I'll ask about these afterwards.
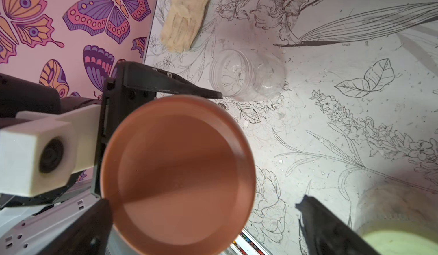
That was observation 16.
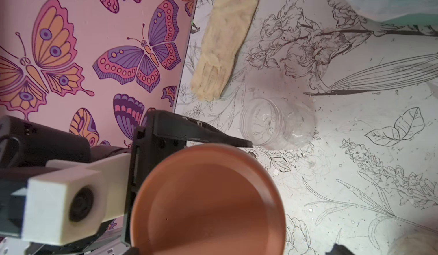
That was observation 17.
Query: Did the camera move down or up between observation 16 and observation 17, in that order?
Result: Up.
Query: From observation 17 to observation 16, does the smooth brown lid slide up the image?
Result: Yes.
